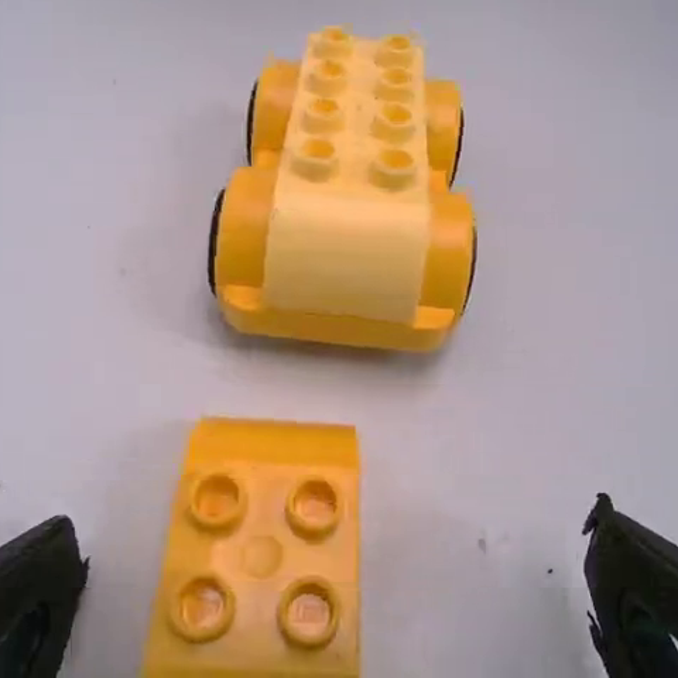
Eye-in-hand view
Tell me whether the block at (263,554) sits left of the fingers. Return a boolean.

True

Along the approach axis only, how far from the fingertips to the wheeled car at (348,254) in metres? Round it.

0.04 m.

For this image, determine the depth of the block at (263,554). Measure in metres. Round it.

0.09 m.

